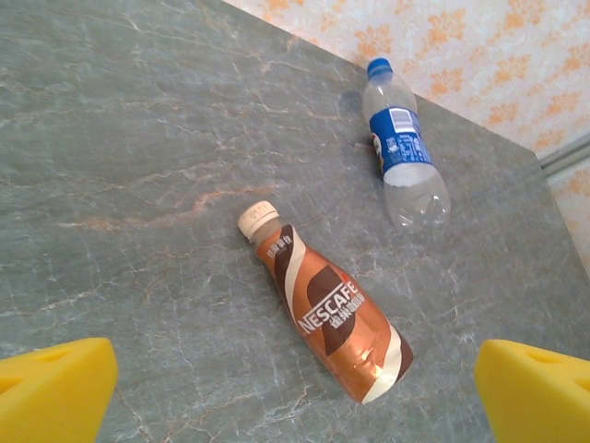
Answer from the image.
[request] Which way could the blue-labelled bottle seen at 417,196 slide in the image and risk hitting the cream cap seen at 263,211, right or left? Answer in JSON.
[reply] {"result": "left"}
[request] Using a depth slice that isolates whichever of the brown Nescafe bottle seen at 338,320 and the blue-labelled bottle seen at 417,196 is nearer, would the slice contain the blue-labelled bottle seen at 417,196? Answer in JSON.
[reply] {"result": "no"}
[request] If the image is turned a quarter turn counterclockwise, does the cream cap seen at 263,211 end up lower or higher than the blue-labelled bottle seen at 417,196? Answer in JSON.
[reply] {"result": "lower"}
